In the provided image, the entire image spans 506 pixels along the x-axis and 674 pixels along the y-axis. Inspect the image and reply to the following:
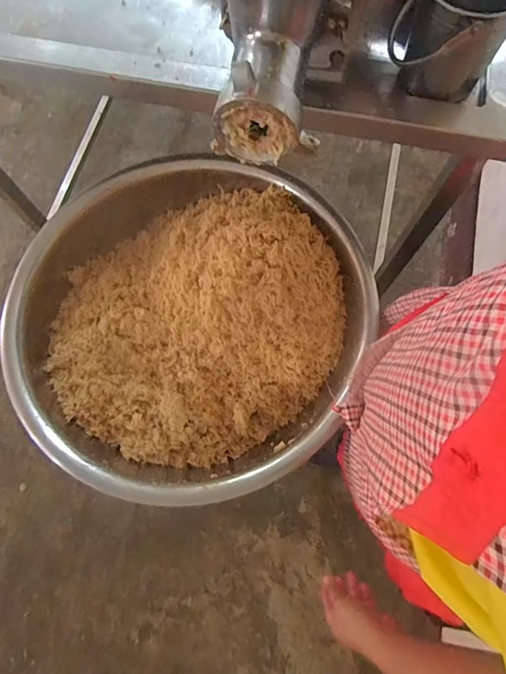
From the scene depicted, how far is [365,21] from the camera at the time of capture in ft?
1.968

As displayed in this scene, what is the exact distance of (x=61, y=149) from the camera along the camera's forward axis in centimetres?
159.7

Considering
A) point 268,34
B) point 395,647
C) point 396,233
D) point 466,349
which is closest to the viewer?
point 466,349

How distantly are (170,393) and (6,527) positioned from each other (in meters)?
0.845

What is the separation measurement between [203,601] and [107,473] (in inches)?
28.33

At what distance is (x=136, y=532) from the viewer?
3.753 feet

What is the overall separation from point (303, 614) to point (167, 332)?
2.885 ft

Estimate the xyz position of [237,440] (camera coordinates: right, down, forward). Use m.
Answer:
(-0.028, 0.180, 0.699)

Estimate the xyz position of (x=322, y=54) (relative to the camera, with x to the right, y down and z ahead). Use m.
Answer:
(0.092, -0.376, 0.511)

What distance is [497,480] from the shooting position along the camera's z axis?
0.192 metres

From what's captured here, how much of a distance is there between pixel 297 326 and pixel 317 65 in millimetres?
375

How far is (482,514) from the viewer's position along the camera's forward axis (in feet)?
0.655

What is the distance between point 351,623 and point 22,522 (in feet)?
3.352

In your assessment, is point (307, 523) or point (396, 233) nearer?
point (307, 523)

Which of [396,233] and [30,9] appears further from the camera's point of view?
[396,233]

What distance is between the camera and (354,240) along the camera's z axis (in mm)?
687

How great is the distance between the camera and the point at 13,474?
3.851ft

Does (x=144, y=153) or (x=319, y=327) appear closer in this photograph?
(x=319, y=327)

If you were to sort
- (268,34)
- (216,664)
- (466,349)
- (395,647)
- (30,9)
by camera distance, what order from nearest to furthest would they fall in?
1. (466,349)
2. (268,34)
3. (395,647)
4. (30,9)
5. (216,664)

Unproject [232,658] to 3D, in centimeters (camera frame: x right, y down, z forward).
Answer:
(-5.3, 82.3, 105.0)

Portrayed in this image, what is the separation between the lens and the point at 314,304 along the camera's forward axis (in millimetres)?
655

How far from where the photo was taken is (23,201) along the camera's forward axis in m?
1.022

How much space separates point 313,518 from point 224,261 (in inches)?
33.73
